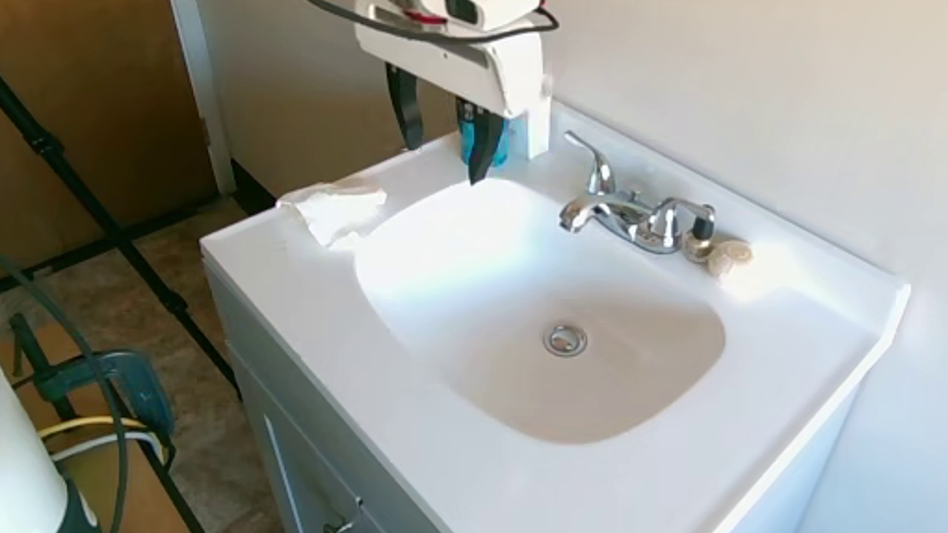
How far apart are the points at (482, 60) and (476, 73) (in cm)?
1.3
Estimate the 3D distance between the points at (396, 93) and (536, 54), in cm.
17.3
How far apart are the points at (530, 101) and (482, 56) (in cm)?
5.3
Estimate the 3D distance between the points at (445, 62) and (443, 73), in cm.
1.2
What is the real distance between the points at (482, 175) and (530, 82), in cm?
12.5
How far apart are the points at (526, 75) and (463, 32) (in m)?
0.060
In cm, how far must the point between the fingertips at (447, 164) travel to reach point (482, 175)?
5.1
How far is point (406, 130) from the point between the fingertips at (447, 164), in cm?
5.2
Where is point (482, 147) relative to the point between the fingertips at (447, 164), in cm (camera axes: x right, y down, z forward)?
3.9, -1.4, -6.2
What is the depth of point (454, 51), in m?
0.605
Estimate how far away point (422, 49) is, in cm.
62.8
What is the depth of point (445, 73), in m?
0.623
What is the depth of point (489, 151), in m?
0.664
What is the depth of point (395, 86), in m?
0.691
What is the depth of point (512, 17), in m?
0.556
